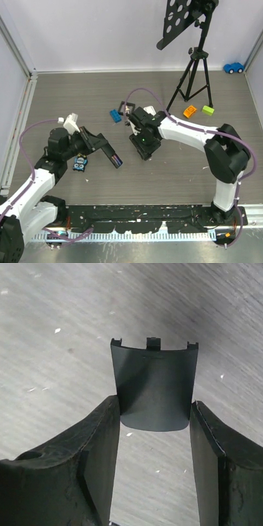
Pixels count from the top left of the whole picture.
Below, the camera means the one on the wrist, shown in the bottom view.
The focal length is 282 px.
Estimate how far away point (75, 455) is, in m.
0.072
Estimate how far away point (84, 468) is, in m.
0.068
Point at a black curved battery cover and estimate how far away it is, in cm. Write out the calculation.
Pixel: (154, 380)
Opposite edges: (116, 384), (193, 384)
Size in the image = 193 − 116 = 77 px
True size ≈ 3.8 cm
Distance = focal length × true size ÷ size in the image = 282 × 3.8 ÷ 77 = 13.9 cm
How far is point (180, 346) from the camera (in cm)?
16.7
